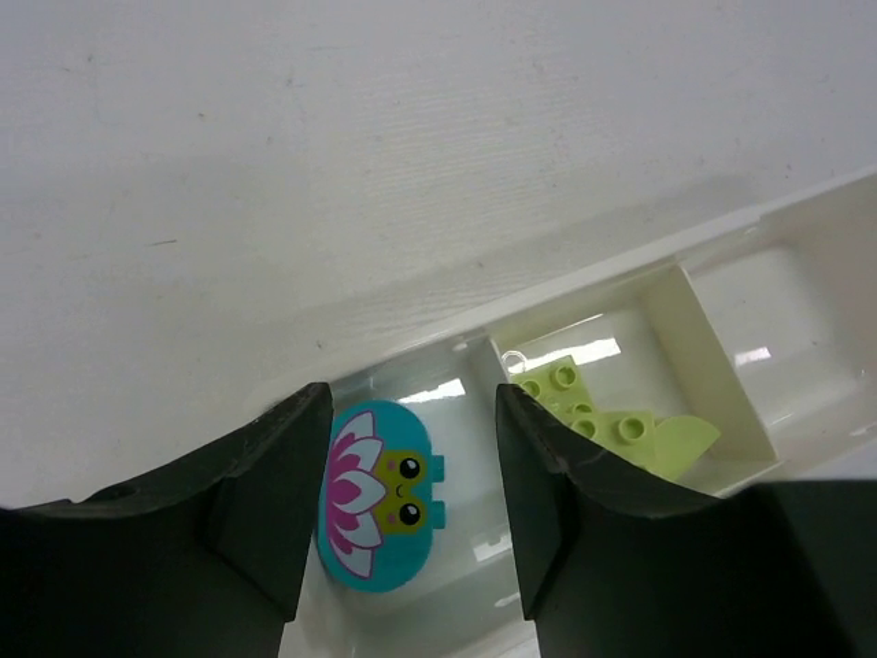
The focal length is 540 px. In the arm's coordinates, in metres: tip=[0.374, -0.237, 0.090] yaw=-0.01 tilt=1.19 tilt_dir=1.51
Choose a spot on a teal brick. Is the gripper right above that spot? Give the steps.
Teal brick: pixel (383, 496)
Going straight down, the gripper lands at: (410, 417)
Offset right in the picture ≈ -0.009 m
Offset up in the picture ≈ -0.027 m
Picture right, in the arm's axes = (cos(yaw), sin(yaw)) = (cos(-0.01), sin(-0.01)) = (1.000, -0.010)
Picture up, in the arm's axes = (-sin(yaw), cos(yaw)) = (0.010, 1.000)
Move = offset right × picture right + offset up × picture up = -0.009 × (1.000, -0.010) + (-0.027) × (0.010, 1.000) = (-0.009, -0.027) m
Target = tip + move = (0.374, -0.237) + (-0.009, -0.027) = (0.365, -0.264) m
Distance to move = √((-0.009)² + (-0.027)²) = 0.028 m
Lined up (within 0.02 m)? 0.028 ≥ 0.02, so no
